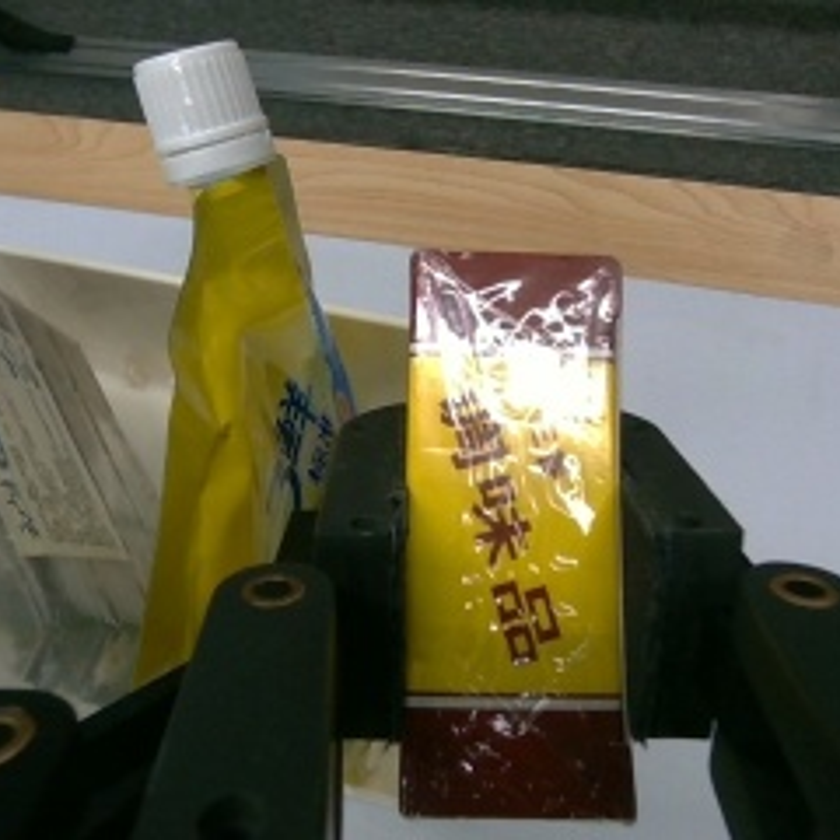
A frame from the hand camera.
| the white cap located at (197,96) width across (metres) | 0.017 |
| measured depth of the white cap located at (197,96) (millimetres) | 123 |
